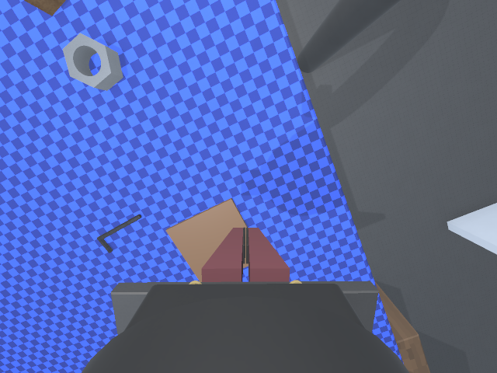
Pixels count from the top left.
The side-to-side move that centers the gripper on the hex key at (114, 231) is 13.1 cm left.
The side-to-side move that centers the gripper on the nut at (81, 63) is 13.0 cm left.
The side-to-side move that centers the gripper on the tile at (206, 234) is 4.0 cm left.
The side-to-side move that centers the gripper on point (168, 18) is 6.1 cm left.
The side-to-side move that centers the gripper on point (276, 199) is 3.0 cm right.
